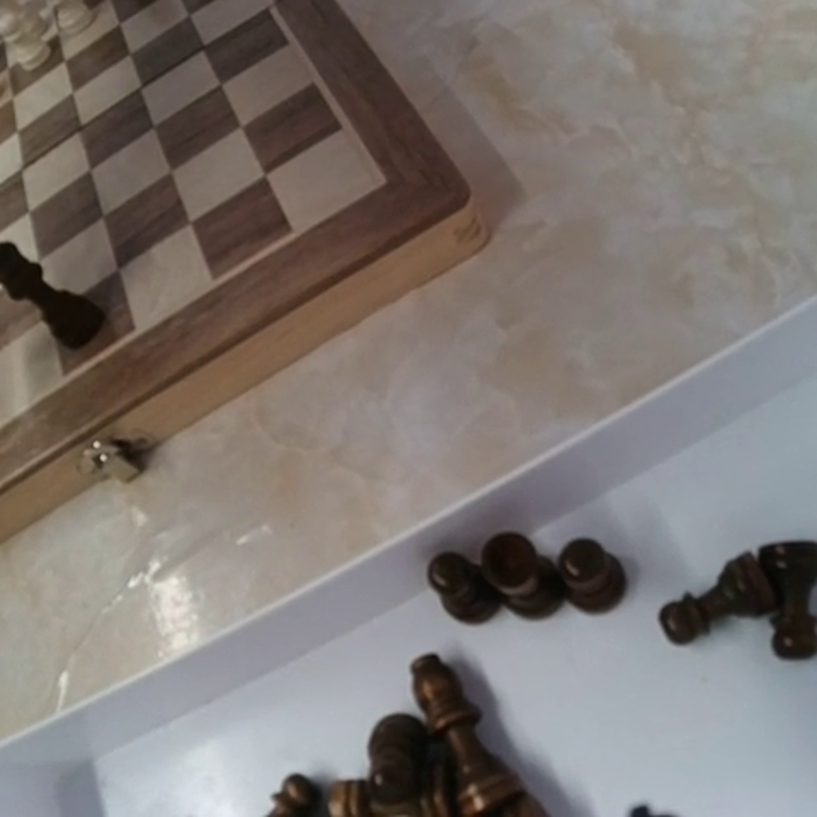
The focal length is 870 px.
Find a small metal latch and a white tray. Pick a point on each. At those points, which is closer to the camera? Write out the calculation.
Small metal latch: at (113, 458), depth: about 27.4 cm
White tray: at (812, 433), depth: about 21.4 cm
Comparison: 21.4 < 27.4
Closer: white tray
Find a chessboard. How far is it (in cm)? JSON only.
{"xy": [215, 169], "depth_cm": 29.9}
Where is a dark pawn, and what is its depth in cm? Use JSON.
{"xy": [75, 319], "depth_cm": 27.8}
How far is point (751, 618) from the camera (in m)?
0.200
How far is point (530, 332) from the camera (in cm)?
25.8
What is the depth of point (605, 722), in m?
0.201
